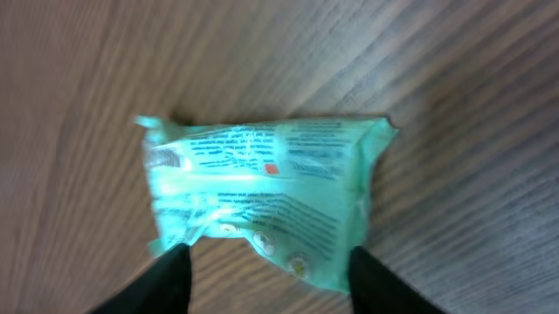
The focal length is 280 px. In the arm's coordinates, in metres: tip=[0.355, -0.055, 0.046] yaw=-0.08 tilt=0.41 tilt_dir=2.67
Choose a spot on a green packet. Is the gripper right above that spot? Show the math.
Green packet: at (263, 182)
Spot straight below the gripper: (303, 219)
Error right in the image ≈ -0.019 m
Error up in the image ≈ 0.014 m
Image right, in the arm's axes = (cos(yaw), sin(yaw)) = (cos(-0.08), sin(-0.08)) = (0.997, -0.080)
Image up, in the arm's axes = (-sin(yaw), cos(yaw)) = (0.080, 0.997)
Move = error right × image right + error up × image up = -0.019 × (0.997, -0.080) + 0.014 × (0.080, 0.997) = (-0.018, 0.015) m
Target = tip + move = (0.355, -0.055) + (-0.018, 0.015) = (0.337, -0.040) m
Distance to move = √((-0.018)² + 0.015²) = 0.023 m
Lined up (within 0.02 m)? 0.023 ≥ 0.02, so no
